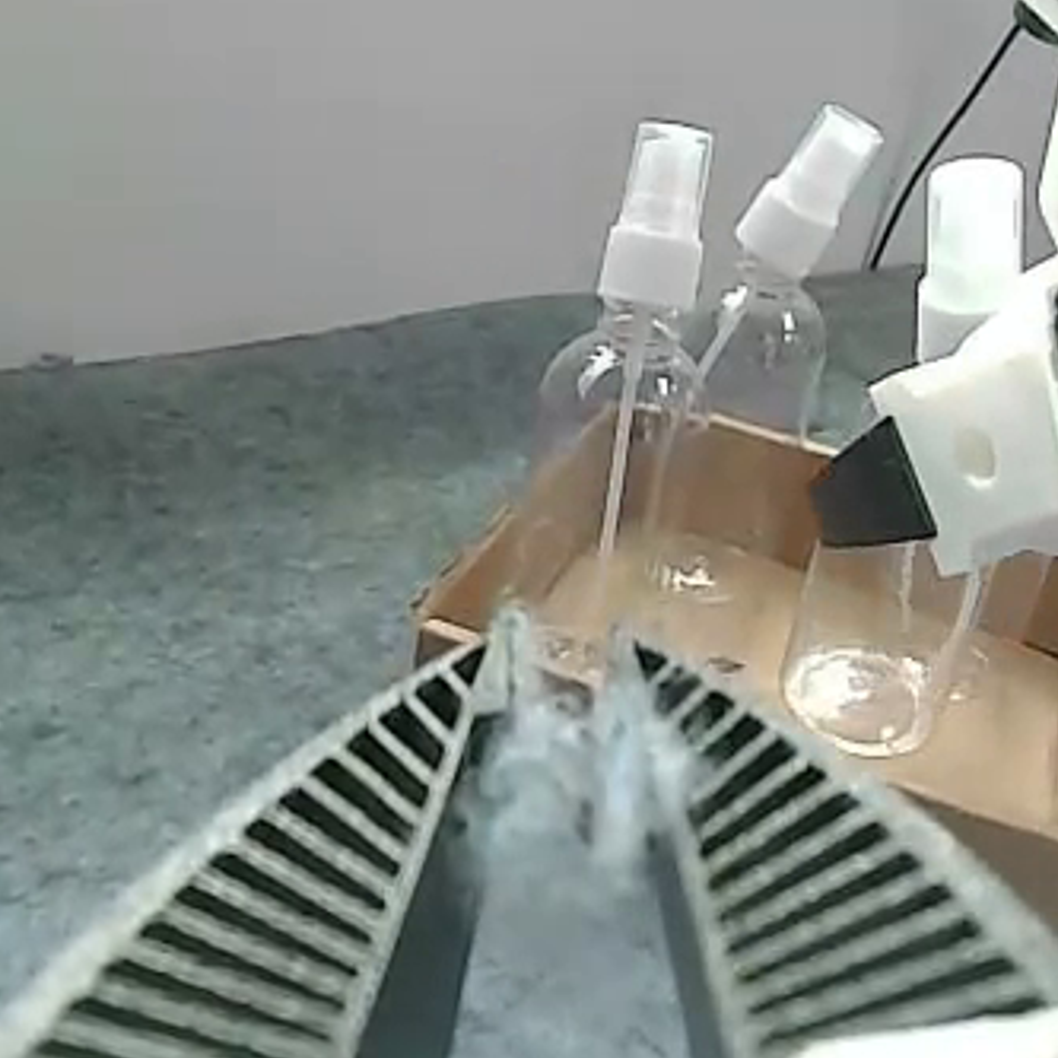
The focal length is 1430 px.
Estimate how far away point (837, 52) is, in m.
0.65
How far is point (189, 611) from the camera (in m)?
0.39
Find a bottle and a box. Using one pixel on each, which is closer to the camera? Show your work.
Bottle: pixel (621, 392), depth: about 33.7 cm
Box: pixel (1015, 770), depth: about 37.5 cm
Compare the depths: 33.7 < 37.5
Answer: bottle
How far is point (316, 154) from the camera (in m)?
0.52
